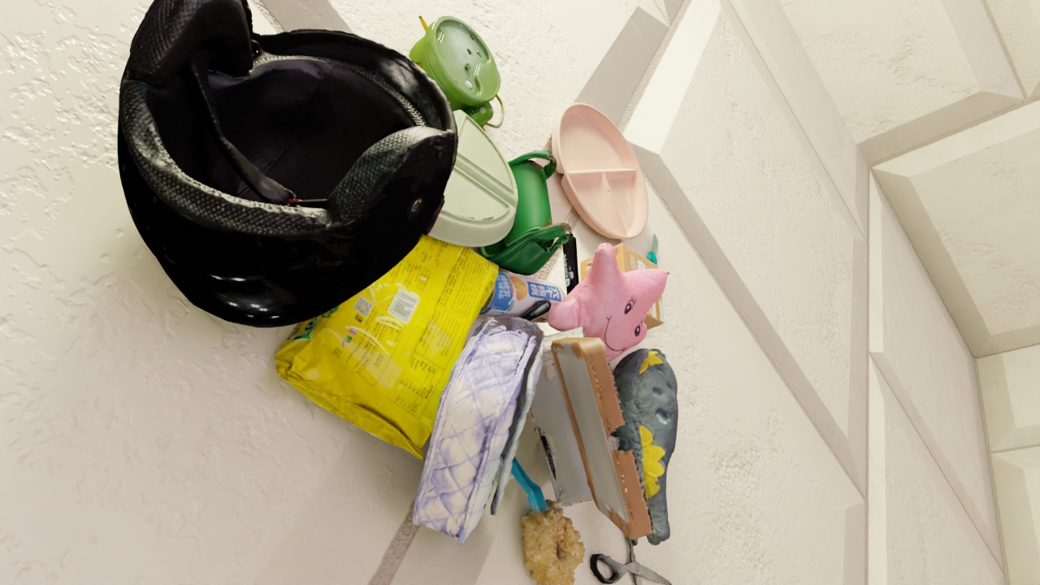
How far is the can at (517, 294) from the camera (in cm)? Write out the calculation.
Edges: (494, 283), (562, 300)
True span: about 8.4 cm
Apparent span = sqrt((562 - 494)^2 + (300 - 283)^2) = 70 px
Focal length: about 750 px
Depth = focal length * true span / apparent span = 750 * 8.4 / 70 = 90.0 cm
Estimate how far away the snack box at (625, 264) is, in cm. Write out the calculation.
Edges: (582, 260), (663, 323)
True span: about 14.5 cm
Apparent span = sqrt((663 - 582)^2 + (323 - 260)^2) = 103 px
Depth = focal length * true span / apparent span = 750 * 14.5 / 103 = 105.6 cm
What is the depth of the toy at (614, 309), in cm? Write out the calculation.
Edges: (662, 269), (609, 360)
True span: about 13.2 cm
Apparent span = sqrt((662 - 609)^2 + (360 - 269)^2) = 105 px
Depth = focal length * true span / apparent span = 750 * 13.2 / 105 = 94.3 cm
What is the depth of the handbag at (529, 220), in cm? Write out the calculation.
Edges: (550, 151), (508, 270)
True span: about 15.2 cm
Apparent span = sqrt((550 - 508)^2 + (270 - 151)^2) = 126 px
Depth = focal length * true span / apparent span = 750 * 15.2 / 126 = 90.5 cm
